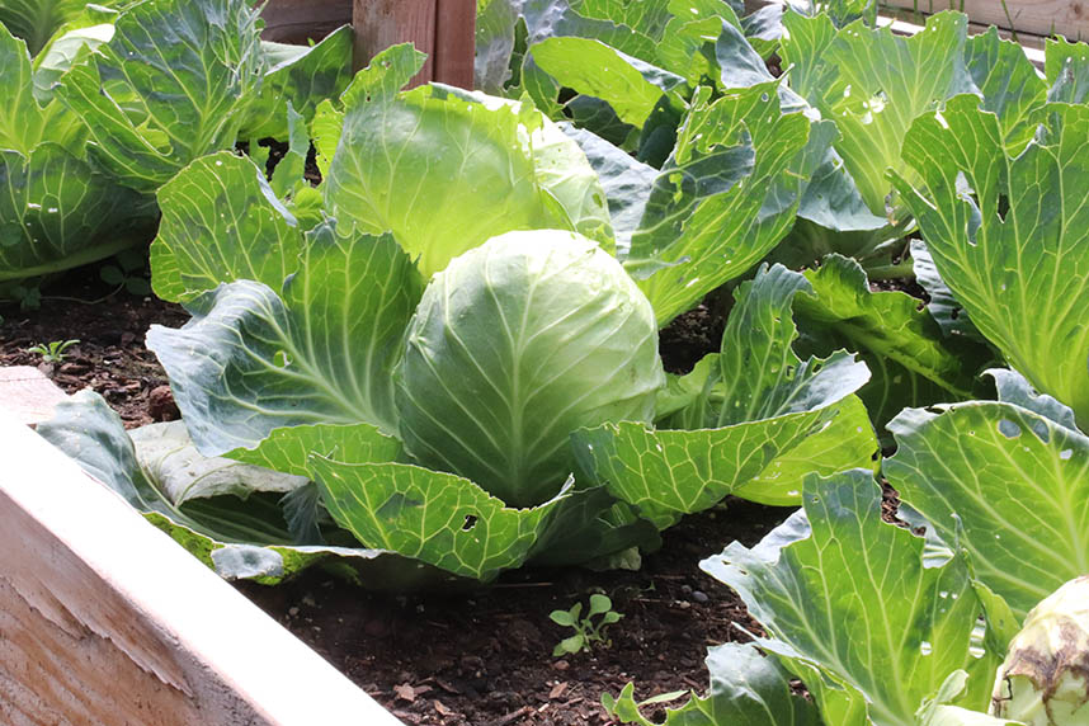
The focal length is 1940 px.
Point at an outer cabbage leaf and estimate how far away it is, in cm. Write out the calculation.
Pixel: (372, 447)
Edges: (227, 455), (658, 546)
Apparent span = sqrt((658 - 227)^2 + (546 - 455)^2) = 441 px
True span ≈ 26.2 cm
Distance = focal length * true span / apparent span = 1940 * 26.2 / 441 = 115.3 cm
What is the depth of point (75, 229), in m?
1.570
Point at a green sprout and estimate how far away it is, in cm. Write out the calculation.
Pixel: (585, 625)
Edges: (552, 650), (612, 604)
Apparent span = sqrt((612 - 552)^2 + (650 - 604)^2) = 76 px
True span ≈ 4.5 cm
Distance = focal length * true span / apparent span = 1940 * 4.5 / 76 = 114.9 cm
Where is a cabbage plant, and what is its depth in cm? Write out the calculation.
Pixel: (451, 359)
Edges: (159, 328), (863, 416)
Apparent span = sqrt((863 - 159)^2 + (416 - 328)^2) = 709 px
True span ≈ 43.4 cm
Distance = focal length * true span / apparent span = 1940 * 43.4 / 709 = 118.8 cm
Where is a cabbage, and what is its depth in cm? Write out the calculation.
Pixel: (524, 362)
Edges: (425, 463), (618, 263)
Apparent span = sqrt((618 - 425)^2 + (463 - 263)^2) = 278 px
True span ≈ 16.5 cm
Distance = focal length * true span / apparent span = 1940 * 16.5 / 278 = 115.1 cm
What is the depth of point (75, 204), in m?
1.555
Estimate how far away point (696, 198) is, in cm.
127.0
